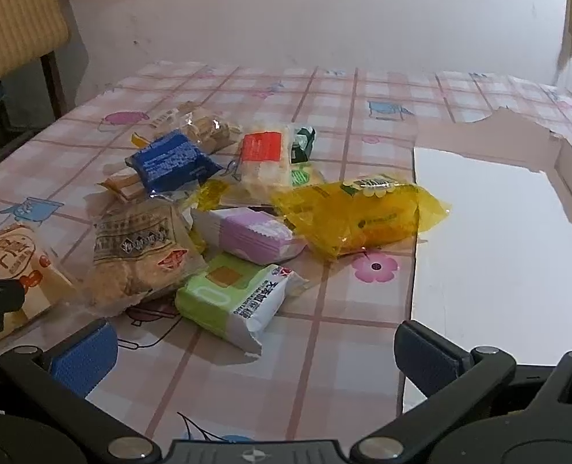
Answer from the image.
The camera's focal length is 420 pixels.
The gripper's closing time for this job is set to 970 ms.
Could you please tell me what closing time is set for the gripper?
970 ms
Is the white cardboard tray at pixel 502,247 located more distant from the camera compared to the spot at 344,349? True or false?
True
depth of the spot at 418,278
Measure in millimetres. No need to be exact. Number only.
279
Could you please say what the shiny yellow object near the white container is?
A yellow wrapped packet
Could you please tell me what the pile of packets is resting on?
A patterned tablecloth
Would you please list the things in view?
I can see several colourful wrapped packets, a white container, a patterned tablecloth and parts of a dark gripper.
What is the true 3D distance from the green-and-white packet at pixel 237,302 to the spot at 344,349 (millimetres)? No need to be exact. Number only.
68
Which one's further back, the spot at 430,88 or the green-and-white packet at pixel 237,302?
spot at 430,88
